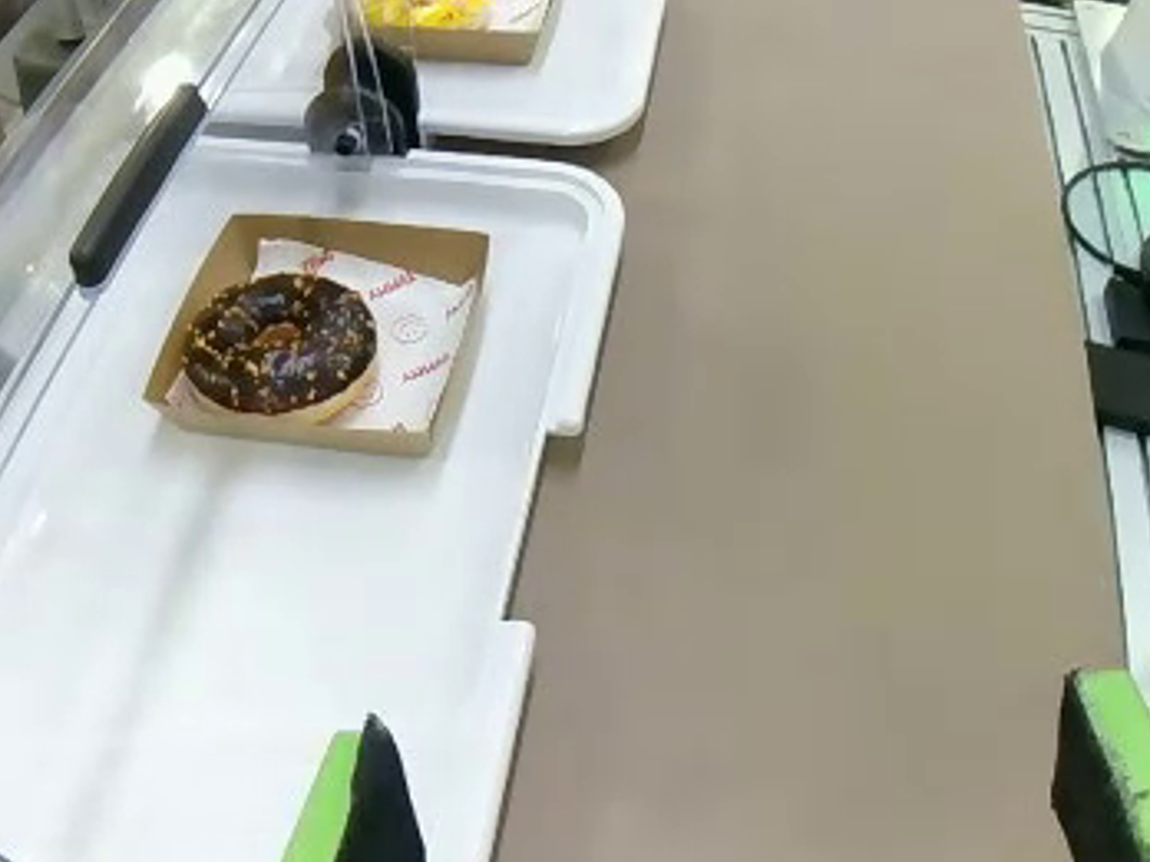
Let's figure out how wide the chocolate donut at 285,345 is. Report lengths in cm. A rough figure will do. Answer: 9 centimetres
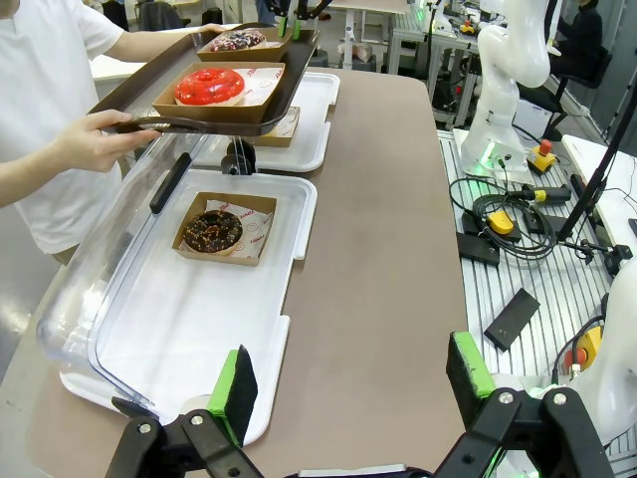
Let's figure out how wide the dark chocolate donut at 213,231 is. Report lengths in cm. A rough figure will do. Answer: 9 centimetres
